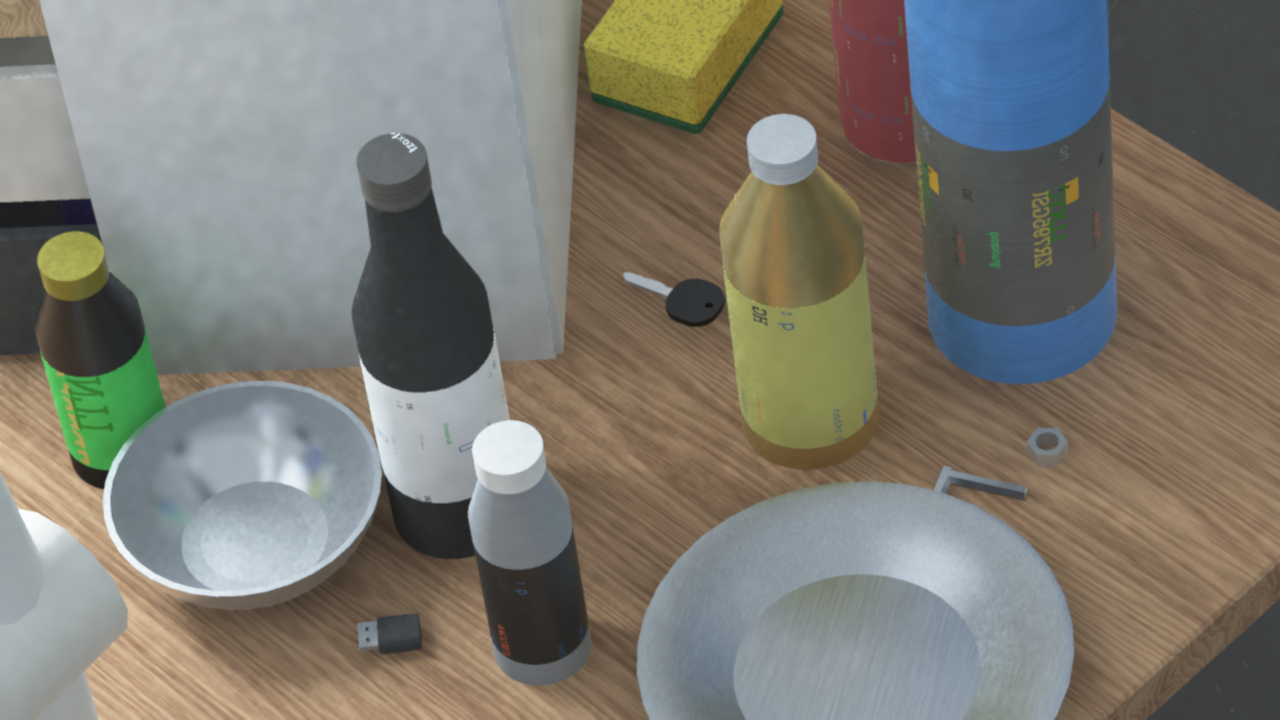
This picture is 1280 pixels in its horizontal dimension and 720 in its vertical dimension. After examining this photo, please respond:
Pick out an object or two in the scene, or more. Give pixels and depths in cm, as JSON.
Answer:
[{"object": "hex key", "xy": [978, 484], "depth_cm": 220.2}, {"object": "bowl", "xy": [243, 494], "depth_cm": 224.1}]

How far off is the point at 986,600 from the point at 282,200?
1.200 ft

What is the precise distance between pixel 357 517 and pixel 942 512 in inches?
10.40

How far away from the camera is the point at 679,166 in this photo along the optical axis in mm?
2358

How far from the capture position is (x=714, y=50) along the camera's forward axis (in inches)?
92.70

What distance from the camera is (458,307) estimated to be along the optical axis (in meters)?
2.10

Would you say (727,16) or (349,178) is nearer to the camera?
(349,178)

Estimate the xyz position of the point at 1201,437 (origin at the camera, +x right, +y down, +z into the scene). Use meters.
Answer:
(0.255, 0.035, 2.215)

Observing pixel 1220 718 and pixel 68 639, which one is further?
pixel 1220 718

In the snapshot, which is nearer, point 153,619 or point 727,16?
point 153,619

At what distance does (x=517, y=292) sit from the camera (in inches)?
88.56

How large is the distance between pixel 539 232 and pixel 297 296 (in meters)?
0.12

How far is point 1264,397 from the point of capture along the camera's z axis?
222.7cm

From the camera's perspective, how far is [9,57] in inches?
90.10

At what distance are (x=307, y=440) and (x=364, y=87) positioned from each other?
18.2 cm

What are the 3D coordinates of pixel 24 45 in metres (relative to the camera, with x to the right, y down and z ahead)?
(-0.289, -0.148, 2.293)

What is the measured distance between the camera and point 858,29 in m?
2.28

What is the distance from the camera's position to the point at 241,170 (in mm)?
2194
